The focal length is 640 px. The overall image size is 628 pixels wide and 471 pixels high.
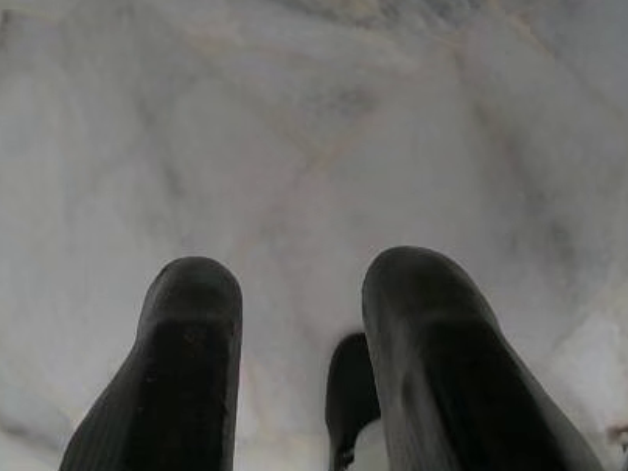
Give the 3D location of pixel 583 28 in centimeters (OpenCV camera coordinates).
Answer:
(27.8, -21.4, 68.7)

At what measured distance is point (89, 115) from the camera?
66.7cm

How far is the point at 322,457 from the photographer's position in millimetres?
650

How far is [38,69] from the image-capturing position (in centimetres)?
67.1

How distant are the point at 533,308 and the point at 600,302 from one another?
68 millimetres

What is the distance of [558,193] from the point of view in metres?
0.68

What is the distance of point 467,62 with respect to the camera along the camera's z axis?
2.231 feet

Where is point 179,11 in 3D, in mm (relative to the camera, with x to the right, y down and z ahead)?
(-145, -240, 677)

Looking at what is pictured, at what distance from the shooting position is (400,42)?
0.68m

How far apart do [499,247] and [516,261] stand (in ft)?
0.07

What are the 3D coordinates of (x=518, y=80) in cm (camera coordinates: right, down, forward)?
(21.0, -16.1, 68.1)

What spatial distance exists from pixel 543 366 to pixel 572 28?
1.150ft

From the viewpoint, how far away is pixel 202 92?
0.67 m

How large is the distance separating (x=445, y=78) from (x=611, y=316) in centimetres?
29.8

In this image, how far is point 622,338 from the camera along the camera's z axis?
2.203 feet

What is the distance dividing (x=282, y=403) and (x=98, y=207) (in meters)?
0.28

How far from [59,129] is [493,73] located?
46.2cm

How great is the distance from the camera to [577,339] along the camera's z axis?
0.67m
